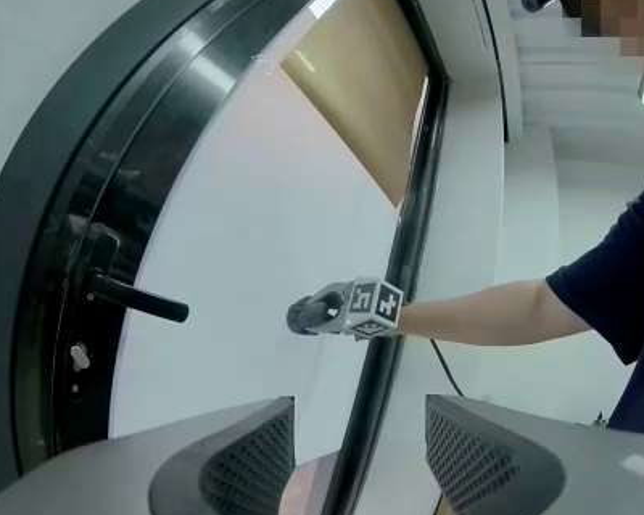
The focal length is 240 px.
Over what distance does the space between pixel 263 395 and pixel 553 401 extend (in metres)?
1.43

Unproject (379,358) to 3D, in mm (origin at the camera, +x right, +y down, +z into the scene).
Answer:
(201, 362, 805)

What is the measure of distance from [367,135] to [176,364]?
28.51 inches

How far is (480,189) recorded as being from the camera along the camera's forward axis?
0.91 m

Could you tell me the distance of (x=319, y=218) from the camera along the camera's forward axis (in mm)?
565

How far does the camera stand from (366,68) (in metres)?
0.64

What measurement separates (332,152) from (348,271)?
31.1cm

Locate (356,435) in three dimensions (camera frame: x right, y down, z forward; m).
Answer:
(0.110, 0.640, 0.730)

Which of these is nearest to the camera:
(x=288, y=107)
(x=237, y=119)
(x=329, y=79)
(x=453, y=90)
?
(x=237, y=119)

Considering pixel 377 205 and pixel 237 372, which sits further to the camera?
pixel 377 205

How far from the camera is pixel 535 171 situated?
4.242 feet

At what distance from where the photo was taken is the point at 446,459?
7.8cm

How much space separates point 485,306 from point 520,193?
5.008ft

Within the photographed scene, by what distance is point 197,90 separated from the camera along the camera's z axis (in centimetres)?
31.8

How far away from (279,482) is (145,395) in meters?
0.33

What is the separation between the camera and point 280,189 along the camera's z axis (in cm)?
47.7

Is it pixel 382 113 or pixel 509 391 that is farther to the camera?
pixel 509 391

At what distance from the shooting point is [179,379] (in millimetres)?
336

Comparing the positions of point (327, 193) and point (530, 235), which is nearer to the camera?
point (327, 193)

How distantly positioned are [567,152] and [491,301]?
6.516 feet

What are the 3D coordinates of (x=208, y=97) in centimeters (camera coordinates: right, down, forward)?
(-17.8, -24.8, 33.6)

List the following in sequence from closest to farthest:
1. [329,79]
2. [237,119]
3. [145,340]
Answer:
[145,340] → [237,119] → [329,79]

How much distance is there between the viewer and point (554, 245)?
1087 millimetres
